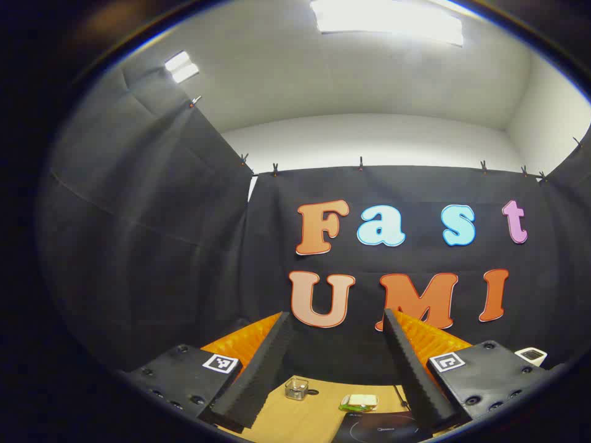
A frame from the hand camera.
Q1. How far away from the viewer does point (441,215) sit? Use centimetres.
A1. 78.6 centimetres

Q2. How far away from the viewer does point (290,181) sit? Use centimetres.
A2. 127.9 centimetres

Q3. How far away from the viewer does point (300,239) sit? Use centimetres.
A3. 104.4 centimetres

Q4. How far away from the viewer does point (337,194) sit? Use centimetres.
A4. 109.0 centimetres

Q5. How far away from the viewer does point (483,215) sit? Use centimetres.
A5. 67.4 centimetres

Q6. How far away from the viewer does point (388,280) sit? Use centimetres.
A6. 75.8 centimetres

